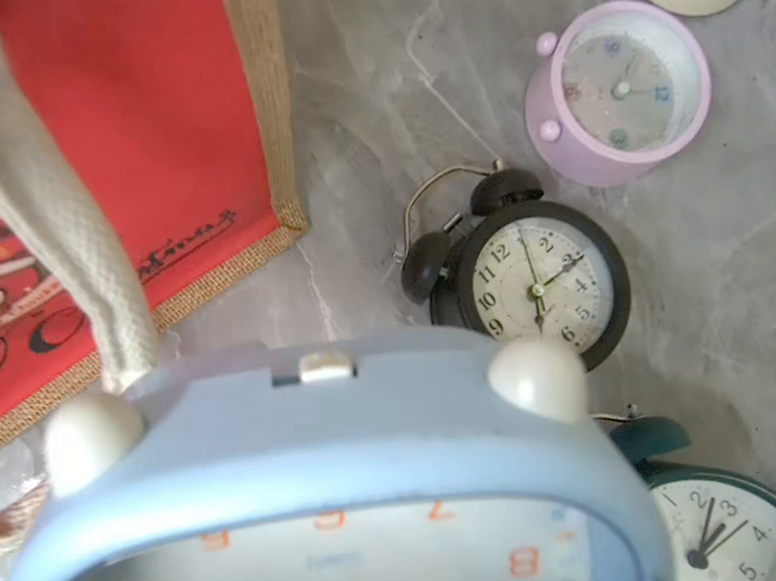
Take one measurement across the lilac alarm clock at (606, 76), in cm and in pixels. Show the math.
Actual size ≈ 8.1 cm
Edges: (575, 19), (654, 164)
Apparent size = sqrt((654 - 575)^2 + (164 - 19)^2) = 165 px
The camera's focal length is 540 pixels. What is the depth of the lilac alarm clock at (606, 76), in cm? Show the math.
Depth = focal length * actual size / apparent size = 540 * 8.1 / 165 = 26.5 cm
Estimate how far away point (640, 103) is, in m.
0.290
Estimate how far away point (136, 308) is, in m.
0.129
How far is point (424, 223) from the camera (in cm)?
30.6
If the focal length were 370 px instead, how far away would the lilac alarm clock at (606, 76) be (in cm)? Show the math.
Depth = focal length * actual size / apparent size = 370 * 8.1 / 165 = 18.2 cm
